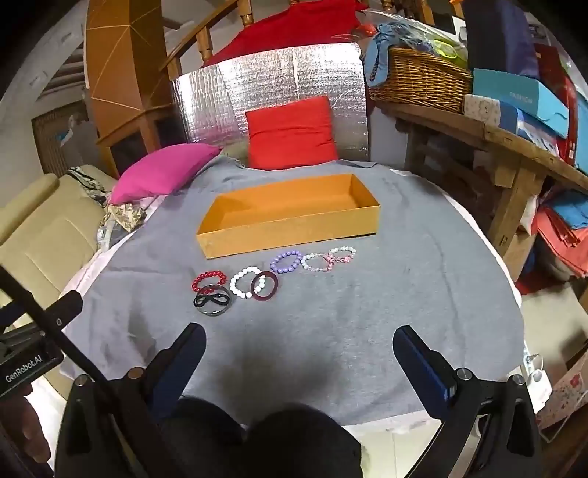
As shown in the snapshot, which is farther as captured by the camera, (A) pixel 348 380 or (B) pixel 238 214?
(B) pixel 238 214

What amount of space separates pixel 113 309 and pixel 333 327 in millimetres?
477

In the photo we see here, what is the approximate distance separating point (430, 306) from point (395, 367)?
0.12 metres

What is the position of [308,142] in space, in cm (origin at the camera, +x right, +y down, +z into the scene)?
(4.6, -52.0, 90.8)

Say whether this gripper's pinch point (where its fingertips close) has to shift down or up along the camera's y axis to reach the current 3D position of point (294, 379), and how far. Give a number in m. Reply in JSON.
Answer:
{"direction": "down", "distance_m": 0.114}

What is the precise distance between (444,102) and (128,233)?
1.27 metres

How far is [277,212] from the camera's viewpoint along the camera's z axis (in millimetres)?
562

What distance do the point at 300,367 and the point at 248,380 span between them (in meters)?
0.07

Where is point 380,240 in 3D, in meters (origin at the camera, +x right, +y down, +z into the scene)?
(0.165, -0.038, 0.428)

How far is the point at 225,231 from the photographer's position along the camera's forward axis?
16.33 inches

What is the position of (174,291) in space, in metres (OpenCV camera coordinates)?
(-0.245, 0.063, 0.399)

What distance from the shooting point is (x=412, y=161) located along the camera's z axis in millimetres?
1047

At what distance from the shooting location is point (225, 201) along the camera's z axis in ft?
1.90

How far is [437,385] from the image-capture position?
0.195 feet

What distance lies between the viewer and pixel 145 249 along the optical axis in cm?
53.8

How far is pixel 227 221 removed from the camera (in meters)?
0.57

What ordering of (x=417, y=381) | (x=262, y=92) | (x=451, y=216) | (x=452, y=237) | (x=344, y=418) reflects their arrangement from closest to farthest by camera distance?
(x=417, y=381), (x=344, y=418), (x=452, y=237), (x=451, y=216), (x=262, y=92)

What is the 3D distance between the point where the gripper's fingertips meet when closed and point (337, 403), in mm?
177

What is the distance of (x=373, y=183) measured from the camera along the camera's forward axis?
24.39 inches

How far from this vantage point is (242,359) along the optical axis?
11.13 inches

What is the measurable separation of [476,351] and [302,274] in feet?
1.02

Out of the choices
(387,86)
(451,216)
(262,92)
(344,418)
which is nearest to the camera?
(344,418)

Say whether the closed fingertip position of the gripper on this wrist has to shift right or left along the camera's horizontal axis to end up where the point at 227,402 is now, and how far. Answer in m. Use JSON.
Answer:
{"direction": "left", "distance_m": 0.092}

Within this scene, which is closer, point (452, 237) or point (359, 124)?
point (452, 237)

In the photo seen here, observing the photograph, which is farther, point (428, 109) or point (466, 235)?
point (428, 109)

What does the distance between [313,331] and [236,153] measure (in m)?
1.15

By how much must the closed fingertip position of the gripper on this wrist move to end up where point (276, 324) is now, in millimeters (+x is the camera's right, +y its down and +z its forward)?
(-32, 58, 188)
